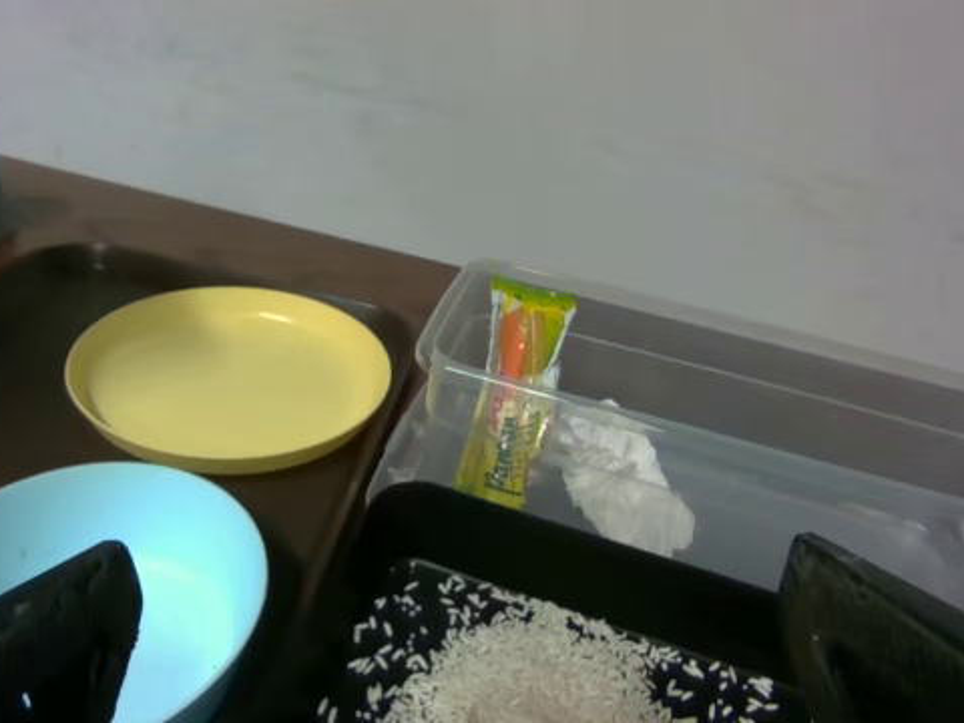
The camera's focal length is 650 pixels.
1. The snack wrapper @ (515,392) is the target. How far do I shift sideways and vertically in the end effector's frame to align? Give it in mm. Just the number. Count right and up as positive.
+31, -71
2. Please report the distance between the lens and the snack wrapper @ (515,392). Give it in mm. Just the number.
307
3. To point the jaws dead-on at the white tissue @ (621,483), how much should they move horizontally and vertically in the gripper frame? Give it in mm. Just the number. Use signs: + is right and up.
+87, -122
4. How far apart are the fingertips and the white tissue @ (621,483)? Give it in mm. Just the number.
250
